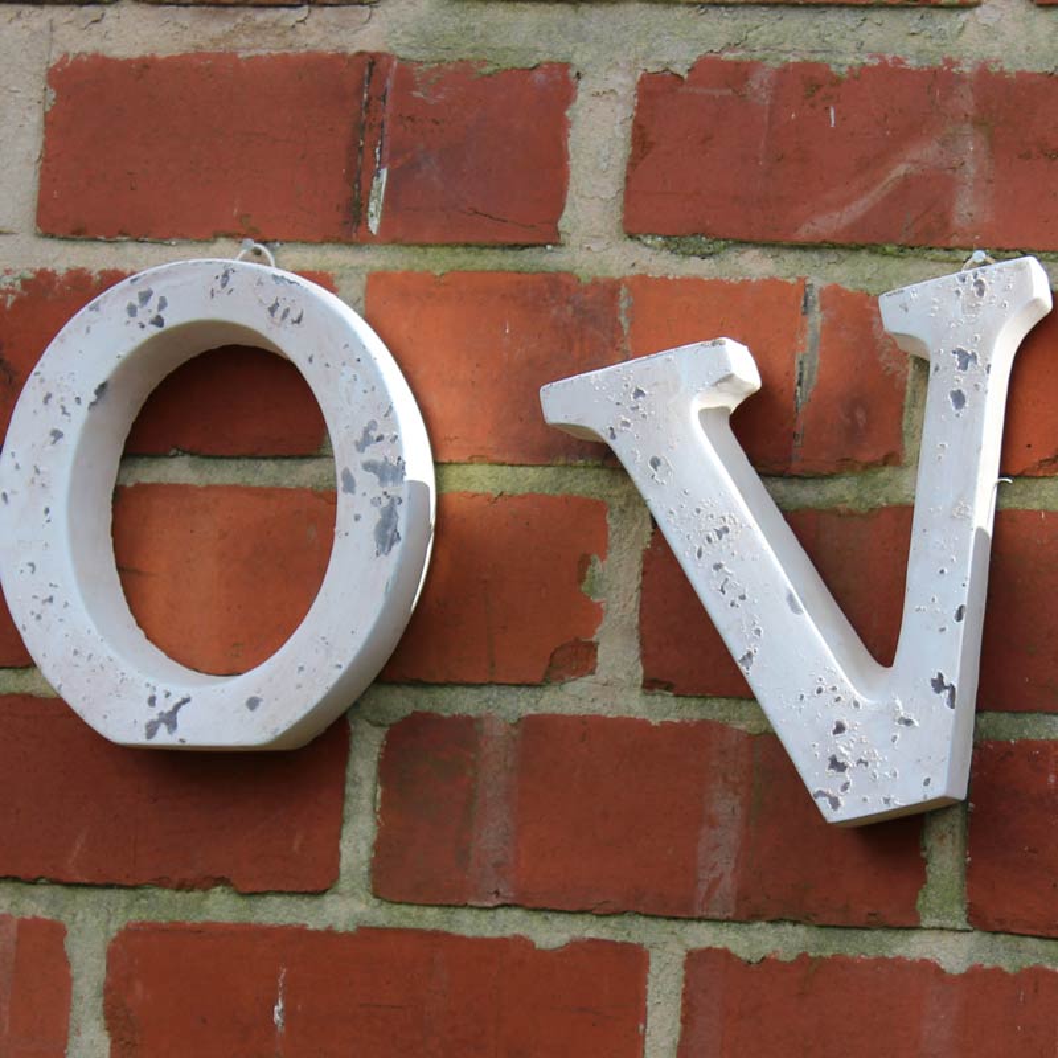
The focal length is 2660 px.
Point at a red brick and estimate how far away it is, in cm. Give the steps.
Pixel: (627, 825)
Edges: (381, 794), (921, 861)
Apparent size = √((921 − 381)² + (861 − 794)²) = 544 px
Actual size ≈ 21.7 cm
Distance from the camera = focal length × actual size ÷ apparent size = 2660 × 21.7 ÷ 544 = 106.1 cm
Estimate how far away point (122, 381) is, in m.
1.106
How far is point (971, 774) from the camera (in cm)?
103.2
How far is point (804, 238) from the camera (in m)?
1.079
